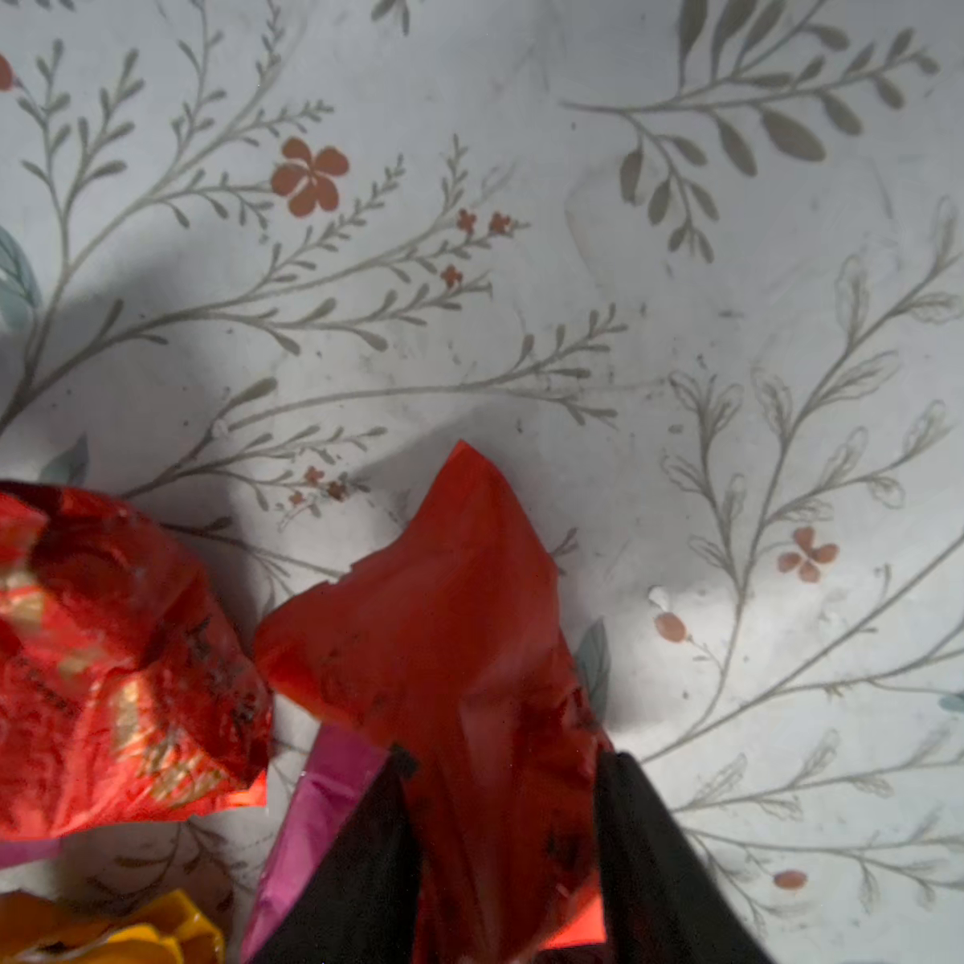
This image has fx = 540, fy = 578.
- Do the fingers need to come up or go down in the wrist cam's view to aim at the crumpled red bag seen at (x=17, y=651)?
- Up.
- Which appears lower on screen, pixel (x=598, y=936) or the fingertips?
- Pixel (x=598, y=936).
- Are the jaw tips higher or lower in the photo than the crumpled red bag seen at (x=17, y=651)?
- Lower.
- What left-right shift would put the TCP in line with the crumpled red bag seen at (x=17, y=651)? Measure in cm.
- 8.1 centimeters to the left.
